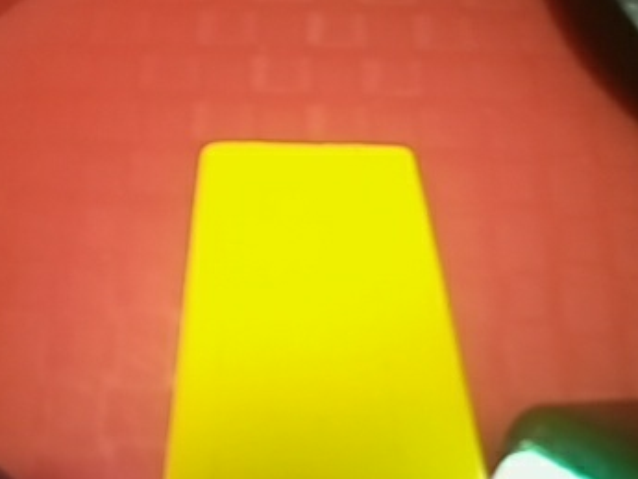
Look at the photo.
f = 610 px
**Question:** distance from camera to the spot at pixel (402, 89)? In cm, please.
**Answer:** about 10.4 cm

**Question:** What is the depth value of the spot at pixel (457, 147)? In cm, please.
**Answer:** about 10.1 cm

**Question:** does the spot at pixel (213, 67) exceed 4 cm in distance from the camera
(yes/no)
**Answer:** yes

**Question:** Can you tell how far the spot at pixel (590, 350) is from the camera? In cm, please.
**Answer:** about 9.1 cm

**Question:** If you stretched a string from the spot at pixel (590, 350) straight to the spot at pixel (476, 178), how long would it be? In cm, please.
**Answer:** about 3.1 cm

